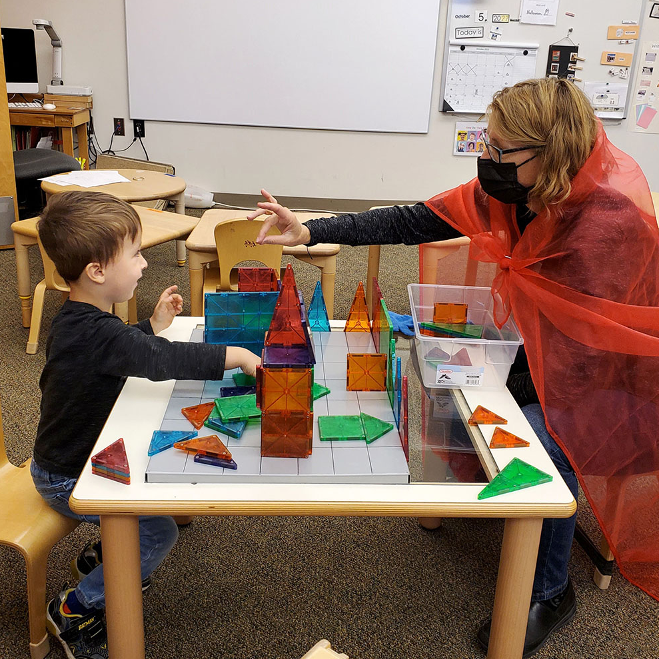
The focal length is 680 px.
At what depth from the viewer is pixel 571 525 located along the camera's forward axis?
1399 millimetres

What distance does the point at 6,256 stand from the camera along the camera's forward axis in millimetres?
3890

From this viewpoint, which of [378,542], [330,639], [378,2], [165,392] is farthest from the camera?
[378,2]

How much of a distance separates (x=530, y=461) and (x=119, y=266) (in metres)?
0.80

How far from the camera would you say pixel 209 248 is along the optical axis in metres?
2.46

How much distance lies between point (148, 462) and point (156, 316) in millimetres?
475

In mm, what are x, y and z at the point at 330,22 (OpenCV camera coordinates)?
(9, -2099, 4622)

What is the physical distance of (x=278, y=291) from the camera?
1.35 metres

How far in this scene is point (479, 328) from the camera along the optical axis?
1.46 meters

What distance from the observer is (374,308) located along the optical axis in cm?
144

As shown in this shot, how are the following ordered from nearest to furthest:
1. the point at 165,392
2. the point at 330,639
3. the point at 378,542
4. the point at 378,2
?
1. the point at 165,392
2. the point at 330,639
3. the point at 378,542
4. the point at 378,2

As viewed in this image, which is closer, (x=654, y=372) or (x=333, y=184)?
(x=654, y=372)

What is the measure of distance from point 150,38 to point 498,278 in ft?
13.0

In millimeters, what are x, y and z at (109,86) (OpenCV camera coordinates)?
(-1535, -1693, 4721)

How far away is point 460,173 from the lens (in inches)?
200

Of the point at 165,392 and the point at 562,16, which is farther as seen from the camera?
the point at 562,16

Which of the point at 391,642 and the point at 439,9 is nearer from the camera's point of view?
the point at 391,642

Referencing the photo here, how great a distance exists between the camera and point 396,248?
461 cm

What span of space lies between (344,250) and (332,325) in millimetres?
2934

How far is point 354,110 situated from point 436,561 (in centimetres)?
379

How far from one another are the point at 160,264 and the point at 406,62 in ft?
7.39

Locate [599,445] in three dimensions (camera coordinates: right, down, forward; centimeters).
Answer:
(54, 23, 136)

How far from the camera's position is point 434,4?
4.58 m
